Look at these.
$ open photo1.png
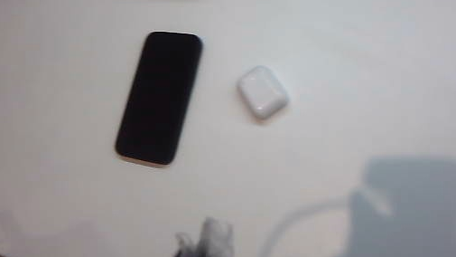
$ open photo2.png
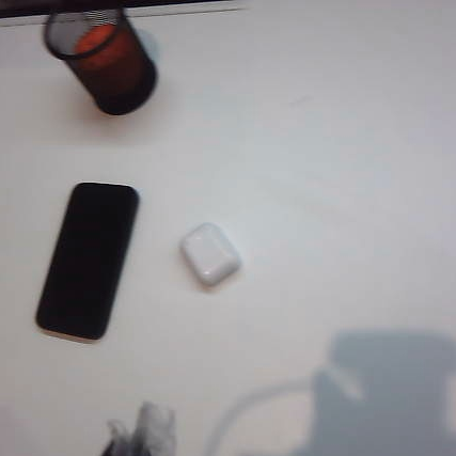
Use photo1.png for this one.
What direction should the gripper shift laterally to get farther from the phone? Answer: right
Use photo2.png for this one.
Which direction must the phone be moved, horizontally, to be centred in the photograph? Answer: right
